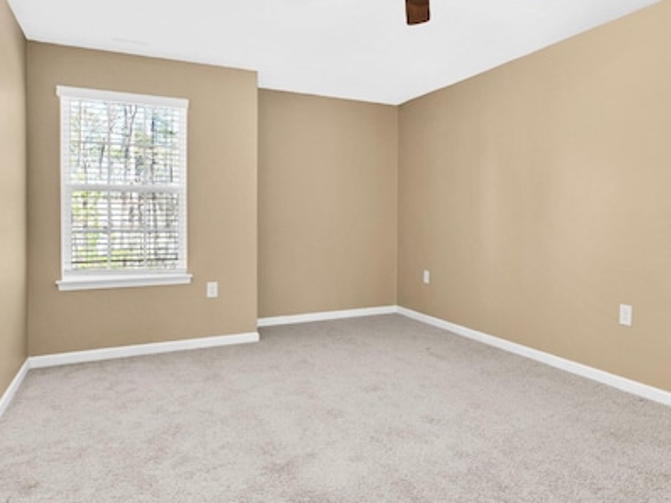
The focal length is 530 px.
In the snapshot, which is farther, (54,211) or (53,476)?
(54,211)

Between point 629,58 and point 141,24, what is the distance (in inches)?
128

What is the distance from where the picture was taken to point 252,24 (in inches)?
143

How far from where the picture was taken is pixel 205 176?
15.4 feet

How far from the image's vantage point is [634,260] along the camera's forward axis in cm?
317

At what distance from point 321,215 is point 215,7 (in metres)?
2.72

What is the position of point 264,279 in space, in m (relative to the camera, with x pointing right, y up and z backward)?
(-0.70, -0.28, -5.57)

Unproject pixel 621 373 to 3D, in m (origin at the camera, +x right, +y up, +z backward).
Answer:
(1.87, -0.80, -3.28)

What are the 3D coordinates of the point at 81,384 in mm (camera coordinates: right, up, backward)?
(-1671, -883, -3833)

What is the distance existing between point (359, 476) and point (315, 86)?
4.00 m

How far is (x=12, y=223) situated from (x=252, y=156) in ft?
6.18

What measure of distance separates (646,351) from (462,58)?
8.59ft

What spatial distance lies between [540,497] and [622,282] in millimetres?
1778

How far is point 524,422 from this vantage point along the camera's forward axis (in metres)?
2.82

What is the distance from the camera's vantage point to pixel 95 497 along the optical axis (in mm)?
2288

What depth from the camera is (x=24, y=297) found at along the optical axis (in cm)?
415

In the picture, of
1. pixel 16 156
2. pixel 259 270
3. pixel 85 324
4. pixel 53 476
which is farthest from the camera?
pixel 259 270

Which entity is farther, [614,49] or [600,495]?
[614,49]

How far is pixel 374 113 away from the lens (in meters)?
5.92

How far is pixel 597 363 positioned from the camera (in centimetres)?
346

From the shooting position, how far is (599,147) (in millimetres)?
3390

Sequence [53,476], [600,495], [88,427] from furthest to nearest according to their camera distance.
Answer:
1. [88,427]
2. [53,476]
3. [600,495]

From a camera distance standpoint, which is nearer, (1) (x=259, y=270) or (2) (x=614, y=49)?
(2) (x=614, y=49)
